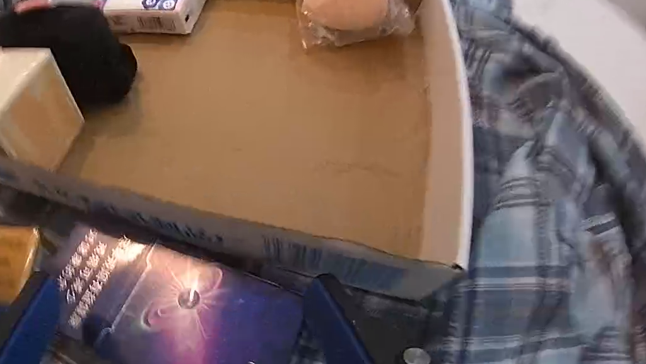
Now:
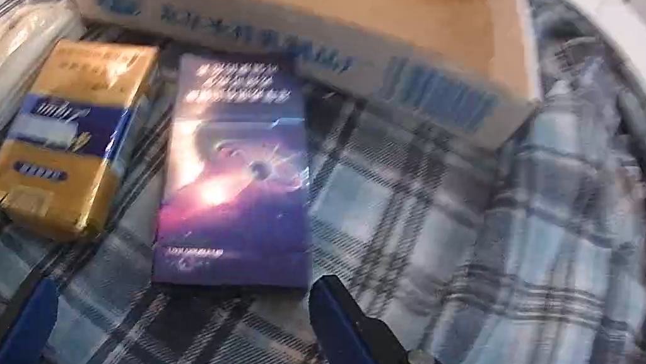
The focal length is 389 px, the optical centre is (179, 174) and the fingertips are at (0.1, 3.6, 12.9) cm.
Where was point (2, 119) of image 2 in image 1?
out of view
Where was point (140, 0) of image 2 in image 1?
[15, 174]
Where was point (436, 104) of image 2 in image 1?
[332, 269]
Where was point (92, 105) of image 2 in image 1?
out of view
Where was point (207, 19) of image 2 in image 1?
[75, 197]
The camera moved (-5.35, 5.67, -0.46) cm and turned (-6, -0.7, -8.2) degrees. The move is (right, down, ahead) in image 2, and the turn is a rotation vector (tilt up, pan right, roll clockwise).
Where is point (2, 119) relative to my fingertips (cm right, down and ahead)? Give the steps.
Match in image 1: out of view, so can't triangulate
Estimated depth ≈ 17.2 cm
Right of the camera ≈ -8.5 cm
Down from the camera ≈ -2.7 cm
From the fingertips = (right, down, depth) − fingertips = (-8.5, -2.7, 17.2) − (0.1, 3.6, 12.9) = (-8.6, -6.3, 4.3) cm
Is that point where the fingertips would close? no
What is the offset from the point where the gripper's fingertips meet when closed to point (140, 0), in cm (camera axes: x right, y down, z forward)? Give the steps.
Match in image 1: (15, 174)
Lens distortion: large, but it has little effect on this depth
With the camera's turn undone = (15, 174) rotated by (6, 0.7, 8.2) degrees = (24, 110)
Parallax in x = 24 − 140 = -116 px
Pixels from centre = 24 − 179 = -155 px
Depth = (focal length × move right − pixels from centre × move ahead) ÷ parallax = (389 × (-5.35) − (-155) × (-0.46)) ÷ (-116) = (-2081.15 − 71.3) ÷ (-116) = -2152.45 ÷ (-116) = 18.6 cm
Right of the camera ≈ -2.0 cm
Down from the camera ≈ -9.0 cm
From the fingertips = (right, down, depth) − fingertips = (-2.0, -9.0, 18.6) − (0.1, 3.6, 12.9) = (-2.1, -12.6, 5.7) cm
Is that point where the fingertips would close? no
